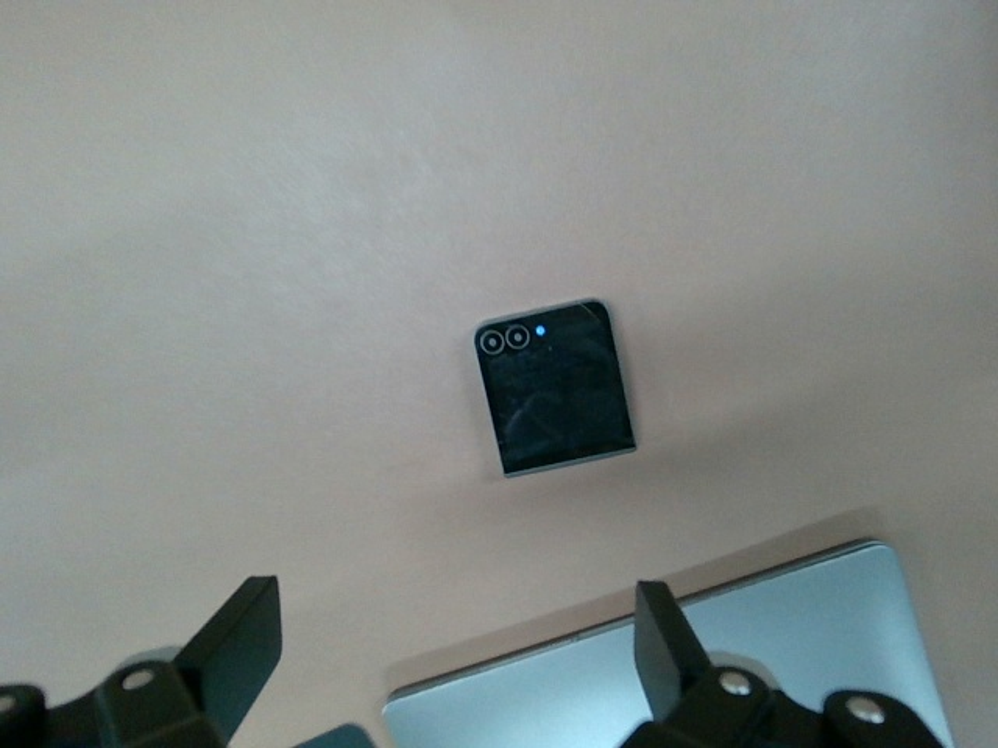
The phone at 554,388 appears at a camera distance of 31.4 cm.
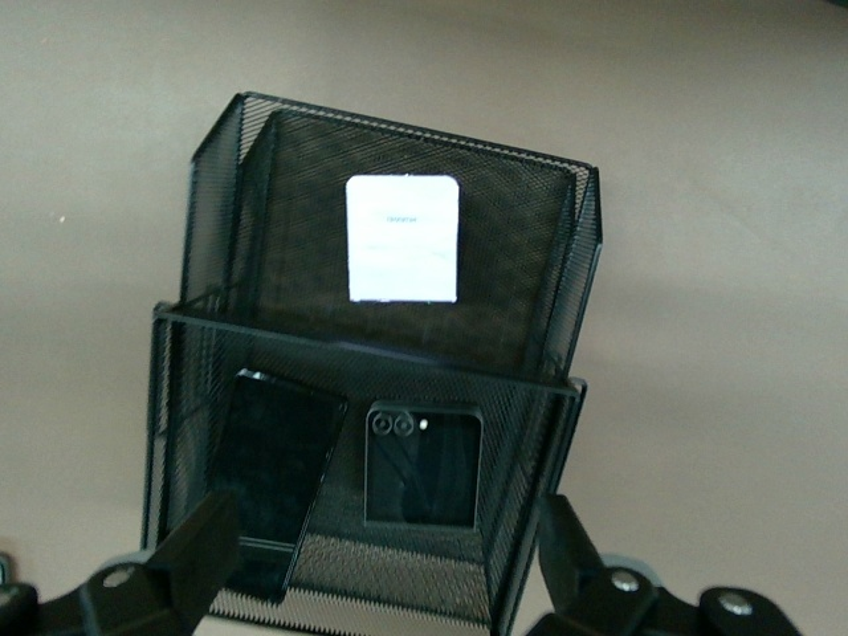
The slim phone at 276,482 appears at a camera distance of 32.4 cm.
